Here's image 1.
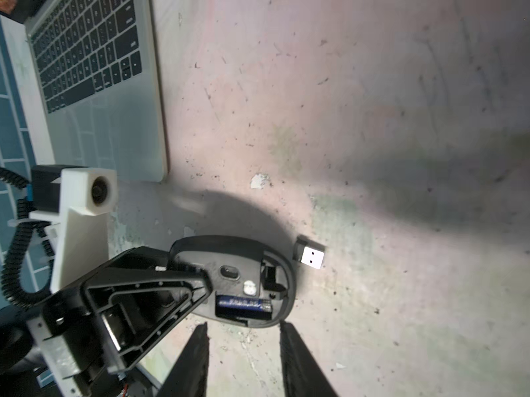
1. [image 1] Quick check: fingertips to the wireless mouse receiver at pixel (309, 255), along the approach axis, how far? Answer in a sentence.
Moving straight along its axis, the tool tip reaches the level of the wireless mouse receiver at pixel (309, 255) after 6.3 cm.
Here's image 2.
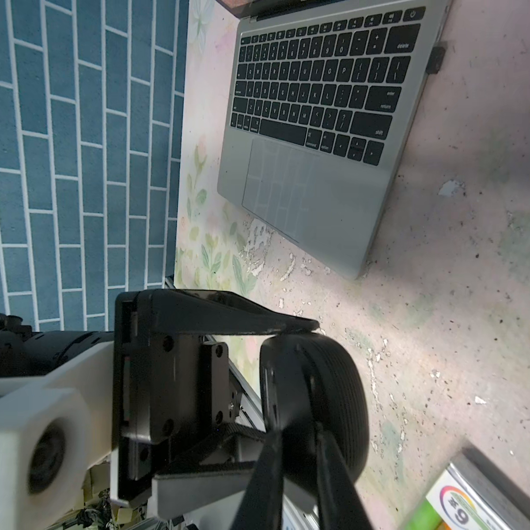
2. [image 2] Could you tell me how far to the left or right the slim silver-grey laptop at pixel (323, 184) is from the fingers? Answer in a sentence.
The sideways correction needed to align the end effector with the slim silver-grey laptop at pixel (323, 184) is 2.9 cm to the right.
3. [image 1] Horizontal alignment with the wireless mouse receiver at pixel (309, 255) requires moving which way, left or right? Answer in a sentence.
To center on the wireless mouse receiver at pixel (309, 255), the arm must translate right.
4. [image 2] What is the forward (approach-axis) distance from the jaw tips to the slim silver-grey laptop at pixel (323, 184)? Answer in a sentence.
Measured along the approach axis, the fingertips are short of the slim silver-grey laptop at pixel (323, 184) by 24.1 cm.
